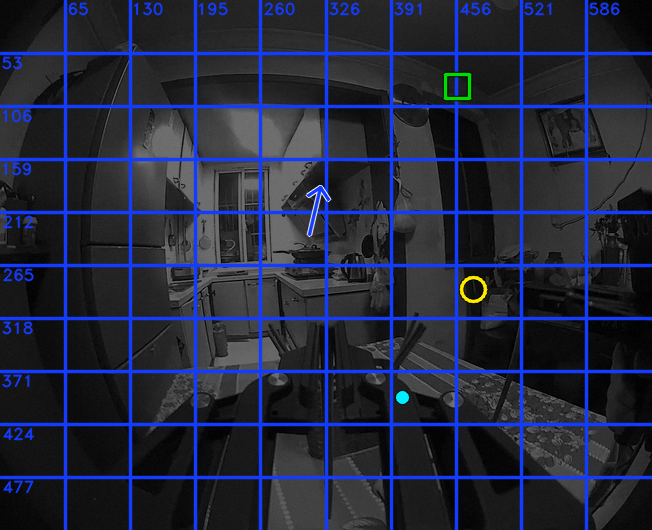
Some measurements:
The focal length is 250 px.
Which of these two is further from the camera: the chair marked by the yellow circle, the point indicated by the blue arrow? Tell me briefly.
Probably the point indicated by the blue arrow.
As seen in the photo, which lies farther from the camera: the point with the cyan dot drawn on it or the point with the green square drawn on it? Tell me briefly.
That would be the point with the green square drawn on it.
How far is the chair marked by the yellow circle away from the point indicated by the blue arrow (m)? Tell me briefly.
Somewhere around 1.57 m.
